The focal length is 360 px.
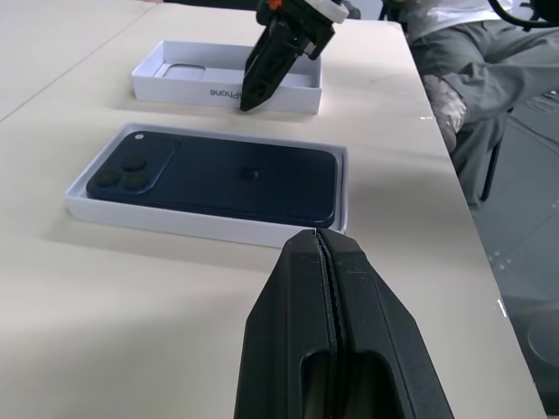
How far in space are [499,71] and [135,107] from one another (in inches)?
36.62

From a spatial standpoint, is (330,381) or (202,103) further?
(202,103)

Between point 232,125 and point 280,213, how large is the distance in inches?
5.09

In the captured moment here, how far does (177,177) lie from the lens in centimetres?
22.0

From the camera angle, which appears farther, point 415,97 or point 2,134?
point 415,97

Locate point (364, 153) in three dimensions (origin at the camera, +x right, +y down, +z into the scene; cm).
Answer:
(6.8, -4.4, 28.3)

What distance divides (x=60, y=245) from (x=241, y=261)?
0.10 m

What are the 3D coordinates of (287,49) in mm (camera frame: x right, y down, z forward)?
(6, -123, 272)

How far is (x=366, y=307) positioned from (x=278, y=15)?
256 mm

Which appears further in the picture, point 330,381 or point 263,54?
point 263,54

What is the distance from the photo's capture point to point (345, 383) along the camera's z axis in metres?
0.06

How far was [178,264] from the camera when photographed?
7.55 inches

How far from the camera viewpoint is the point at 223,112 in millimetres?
318

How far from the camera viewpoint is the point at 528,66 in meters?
0.88

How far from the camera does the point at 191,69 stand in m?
0.37

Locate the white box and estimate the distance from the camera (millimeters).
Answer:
[210,228], 205 millimeters

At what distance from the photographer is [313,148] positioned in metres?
0.26

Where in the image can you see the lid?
[175, 83]

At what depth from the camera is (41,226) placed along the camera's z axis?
20.3 cm
